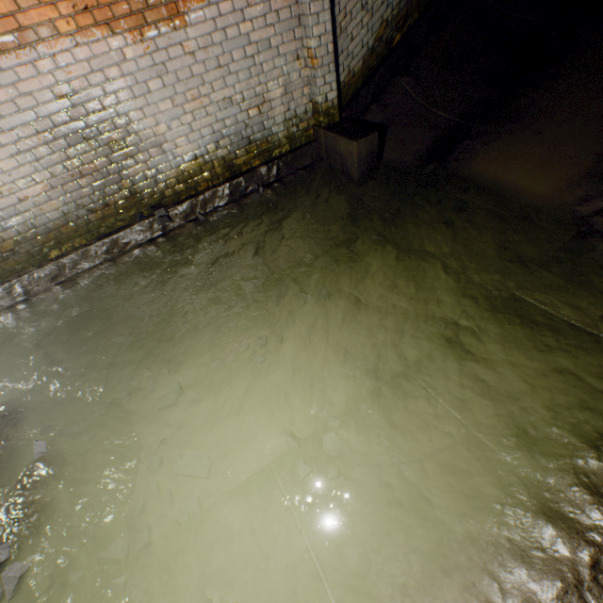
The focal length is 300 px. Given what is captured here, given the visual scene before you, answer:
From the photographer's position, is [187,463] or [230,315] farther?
[230,315]

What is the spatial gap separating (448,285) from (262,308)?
6.37ft

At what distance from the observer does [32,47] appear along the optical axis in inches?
97.7

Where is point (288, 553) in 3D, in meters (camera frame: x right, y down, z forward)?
(-0.08, 1.49, 1.78)

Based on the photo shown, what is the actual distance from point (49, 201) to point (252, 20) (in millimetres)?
2822

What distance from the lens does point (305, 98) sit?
385cm

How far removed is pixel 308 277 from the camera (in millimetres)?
3422

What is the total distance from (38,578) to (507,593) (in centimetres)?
264

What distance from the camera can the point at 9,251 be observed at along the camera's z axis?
127 inches

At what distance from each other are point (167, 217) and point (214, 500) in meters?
2.91

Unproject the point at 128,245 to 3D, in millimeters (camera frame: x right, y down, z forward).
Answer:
(-2128, -690, 3711)

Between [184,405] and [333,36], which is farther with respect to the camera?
[333,36]

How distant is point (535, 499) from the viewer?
1589 millimetres

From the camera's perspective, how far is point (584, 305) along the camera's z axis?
2.37 metres

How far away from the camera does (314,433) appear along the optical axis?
7.33 feet

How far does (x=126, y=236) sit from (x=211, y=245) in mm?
1005

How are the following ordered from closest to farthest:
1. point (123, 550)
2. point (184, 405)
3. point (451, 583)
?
point (451, 583) → point (123, 550) → point (184, 405)

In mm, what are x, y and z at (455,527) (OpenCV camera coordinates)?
(830, 1216, 1625)

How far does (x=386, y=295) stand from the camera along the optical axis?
3.11 m

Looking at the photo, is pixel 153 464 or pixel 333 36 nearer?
pixel 153 464

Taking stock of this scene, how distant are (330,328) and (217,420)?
51.9 inches

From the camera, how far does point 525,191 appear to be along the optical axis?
3.05 meters

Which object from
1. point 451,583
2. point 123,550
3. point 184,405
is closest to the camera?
point 451,583
